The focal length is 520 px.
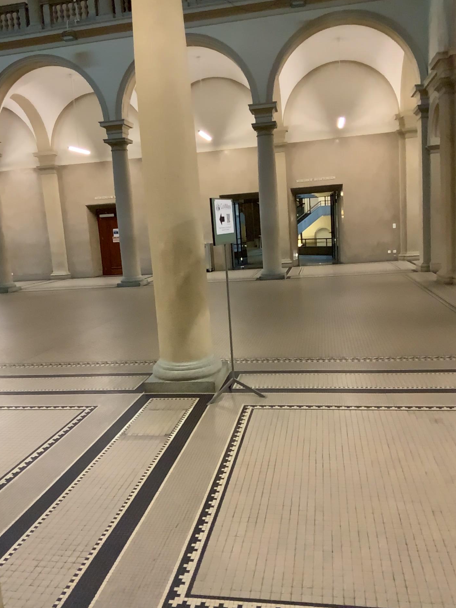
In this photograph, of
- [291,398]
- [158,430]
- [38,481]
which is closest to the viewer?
[38,481]

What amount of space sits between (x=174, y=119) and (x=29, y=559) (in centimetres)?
366

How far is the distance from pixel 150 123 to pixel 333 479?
344cm

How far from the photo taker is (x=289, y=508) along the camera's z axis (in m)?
2.86

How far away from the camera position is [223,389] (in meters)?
4.91

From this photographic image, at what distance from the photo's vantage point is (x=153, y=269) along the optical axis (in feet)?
16.3

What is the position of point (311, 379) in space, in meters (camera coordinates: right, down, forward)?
(0.80, 0.73, 5.00)

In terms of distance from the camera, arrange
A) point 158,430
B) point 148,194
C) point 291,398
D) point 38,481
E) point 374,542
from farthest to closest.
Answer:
point 148,194 → point 291,398 → point 158,430 → point 38,481 → point 374,542

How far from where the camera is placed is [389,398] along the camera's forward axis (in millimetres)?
4347

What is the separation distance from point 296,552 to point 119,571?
840mm

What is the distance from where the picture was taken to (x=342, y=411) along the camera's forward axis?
166 inches

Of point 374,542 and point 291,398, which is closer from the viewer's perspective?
point 374,542

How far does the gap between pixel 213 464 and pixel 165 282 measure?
2.02 metres

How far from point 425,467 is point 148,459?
1.81 meters

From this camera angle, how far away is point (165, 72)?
464 centimetres

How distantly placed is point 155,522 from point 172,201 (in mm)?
2910

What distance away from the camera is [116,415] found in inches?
174

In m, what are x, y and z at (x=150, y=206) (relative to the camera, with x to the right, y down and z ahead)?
(-0.74, -0.93, 4.91)

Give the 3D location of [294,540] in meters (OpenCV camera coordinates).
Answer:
(0.33, 1.17, 2.57)

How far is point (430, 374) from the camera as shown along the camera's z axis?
190 inches

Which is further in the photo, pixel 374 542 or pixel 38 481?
pixel 38 481

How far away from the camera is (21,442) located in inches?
157
